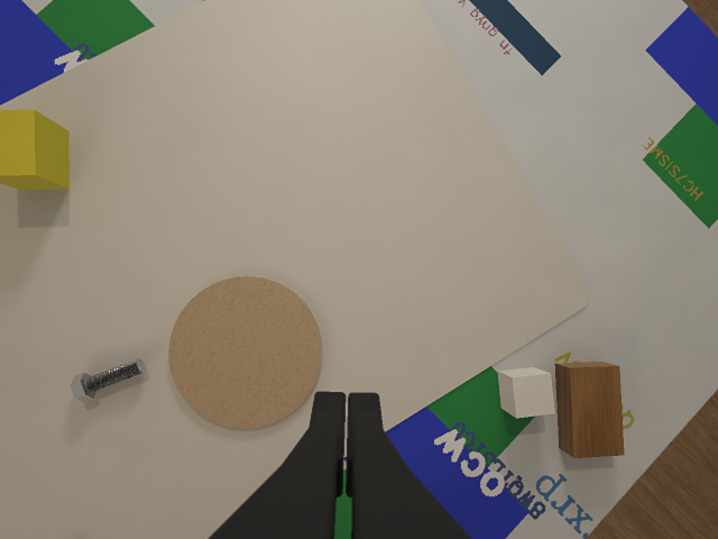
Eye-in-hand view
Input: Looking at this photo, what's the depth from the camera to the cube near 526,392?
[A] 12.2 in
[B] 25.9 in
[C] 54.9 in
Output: A
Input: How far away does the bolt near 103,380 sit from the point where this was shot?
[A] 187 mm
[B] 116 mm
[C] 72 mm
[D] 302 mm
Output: D
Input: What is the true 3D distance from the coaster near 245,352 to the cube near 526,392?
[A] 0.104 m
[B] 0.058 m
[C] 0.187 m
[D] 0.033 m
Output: C
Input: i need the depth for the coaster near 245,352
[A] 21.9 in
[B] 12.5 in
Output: B
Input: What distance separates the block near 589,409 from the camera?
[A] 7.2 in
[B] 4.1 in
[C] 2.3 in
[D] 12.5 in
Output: D
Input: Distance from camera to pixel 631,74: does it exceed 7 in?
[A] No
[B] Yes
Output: B
